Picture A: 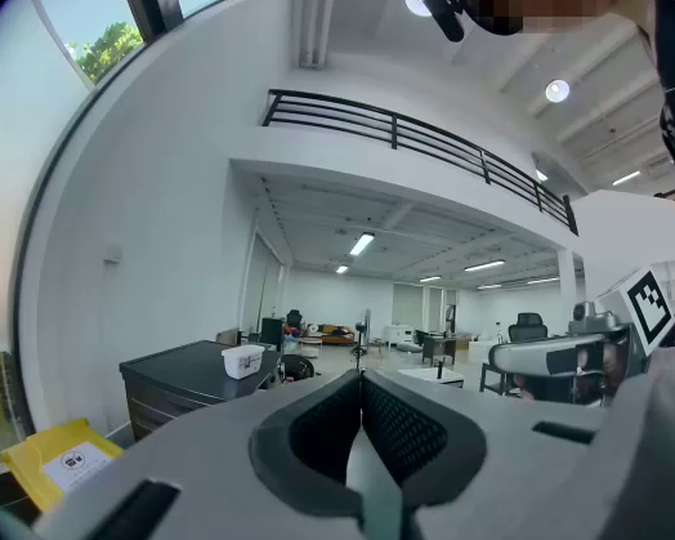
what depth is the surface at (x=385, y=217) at 9.5 ft
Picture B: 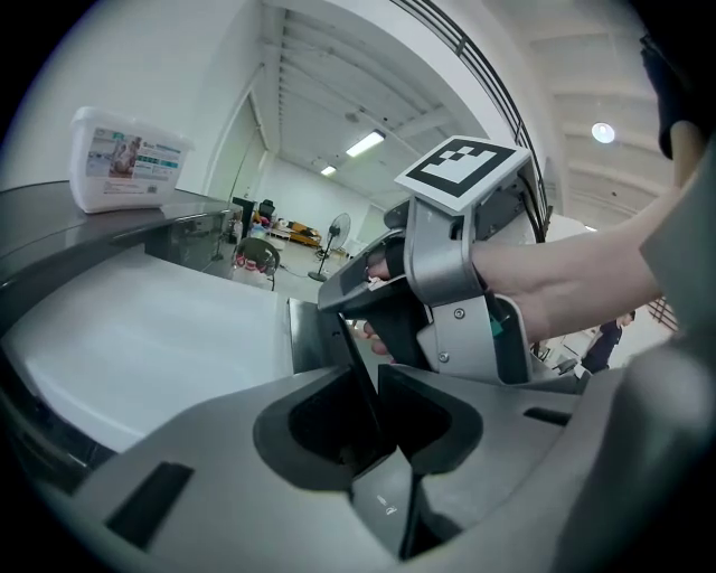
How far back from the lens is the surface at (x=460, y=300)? 0.3 ft
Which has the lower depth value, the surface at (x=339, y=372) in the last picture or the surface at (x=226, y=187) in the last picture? The surface at (x=339, y=372) in the last picture
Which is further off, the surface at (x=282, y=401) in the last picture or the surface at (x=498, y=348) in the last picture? The surface at (x=498, y=348) in the last picture
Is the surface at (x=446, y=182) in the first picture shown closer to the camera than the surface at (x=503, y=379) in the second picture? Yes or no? No
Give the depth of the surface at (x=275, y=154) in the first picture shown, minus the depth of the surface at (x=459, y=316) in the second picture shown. 5.1 ft
